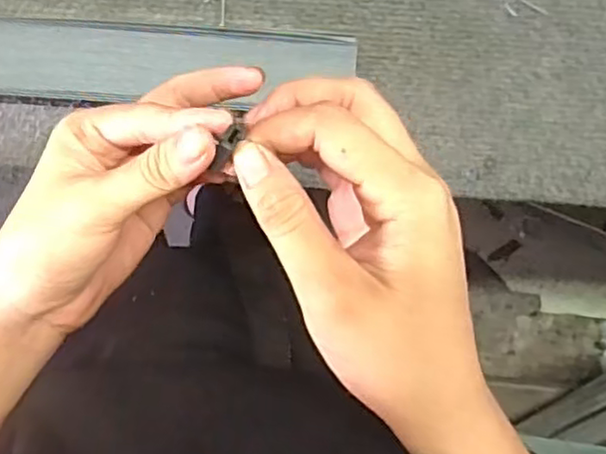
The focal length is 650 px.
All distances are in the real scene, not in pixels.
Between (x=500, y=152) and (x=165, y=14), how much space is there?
0.212 meters

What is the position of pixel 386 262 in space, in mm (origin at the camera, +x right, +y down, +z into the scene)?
(26, 10, 230)

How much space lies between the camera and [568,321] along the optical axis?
1.523 meters

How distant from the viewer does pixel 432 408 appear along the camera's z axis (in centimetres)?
24.2

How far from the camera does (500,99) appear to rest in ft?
1.310

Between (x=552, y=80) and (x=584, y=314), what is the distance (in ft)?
4.028

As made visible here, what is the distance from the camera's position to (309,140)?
0.765 ft

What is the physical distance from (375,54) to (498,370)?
126.9cm

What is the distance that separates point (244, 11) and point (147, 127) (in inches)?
5.68

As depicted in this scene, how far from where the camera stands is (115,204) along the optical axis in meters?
0.242

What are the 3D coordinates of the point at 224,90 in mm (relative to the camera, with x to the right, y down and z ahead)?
(-33, -57, 269)

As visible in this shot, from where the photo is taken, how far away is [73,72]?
0.341m

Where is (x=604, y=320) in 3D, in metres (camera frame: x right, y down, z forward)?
(0.595, 0.170, 1.529)

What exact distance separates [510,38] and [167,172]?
24.2cm

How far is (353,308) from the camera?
0.745 ft

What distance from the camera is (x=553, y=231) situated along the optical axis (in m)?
1.458

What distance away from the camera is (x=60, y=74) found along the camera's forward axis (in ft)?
1.110
